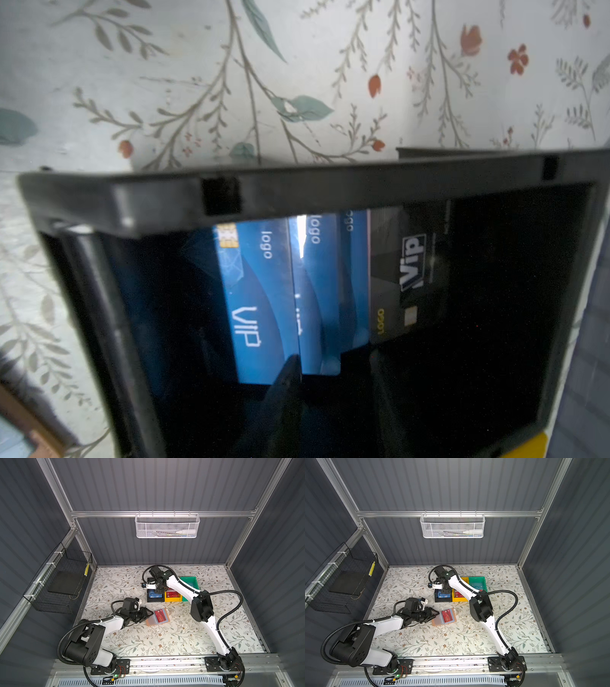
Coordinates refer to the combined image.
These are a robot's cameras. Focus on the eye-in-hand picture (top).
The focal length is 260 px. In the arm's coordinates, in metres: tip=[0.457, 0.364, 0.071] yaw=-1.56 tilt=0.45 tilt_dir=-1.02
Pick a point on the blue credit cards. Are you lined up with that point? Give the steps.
Blue credit cards: pixel (256, 301)
Where the gripper would land: (321, 325)
Gap right in the picture: about -0.028 m
Gap up in the picture: about 0.015 m
Picture right, in the arm's axes = (cos(yaw), sin(yaw)) = (cos(-1.56), sin(-1.56)) = (0.011, -1.000)
Picture up, in the arm's axes = (-sin(yaw), cos(yaw)) = (1.000, 0.011)
Move = gap right * picture right + gap up * picture up = -0.028 * (0.011, -1.000) + 0.015 * (1.000, 0.011) = (0.015, 0.028) m
Goal = tip + move = (0.457, 0.364) + (0.015, 0.028) = (0.472, 0.392) m
Length of the move = sqrt(0.015^2 + 0.028^2) = 0.032 m
Lined up (within 0.02 m)? 0.032 >= 0.02, so no
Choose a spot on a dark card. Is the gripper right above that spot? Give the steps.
Dark card: pixel (410, 273)
Where the gripper would land: (321, 325)
Gap right in the picture: about 0.053 m
Gap up in the picture: about 0.014 m
Picture right, in the arm's axes = (cos(yaw), sin(yaw)) = (cos(-1.56), sin(-1.56)) = (0.011, -1.000)
Picture up, in the arm's axes = (-sin(yaw), cos(yaw)) = (1.000, 0.011)
Move = gap right * picture right + gap up * picture up = 0.053 * (0.011, -1.000) + 0.014 * (1.000, 0.011) = (0.015, -0.053) m
Goal = tip + move = (0.457, 0.364) + (0.015, -0.053) = (0.472, 0.311) m
Length of the move = sqrt(0.015^2 + (-0.053)^2) = 0.055 m
Lined up (within 0.02 m)? 0.055 >= 0.02, so no
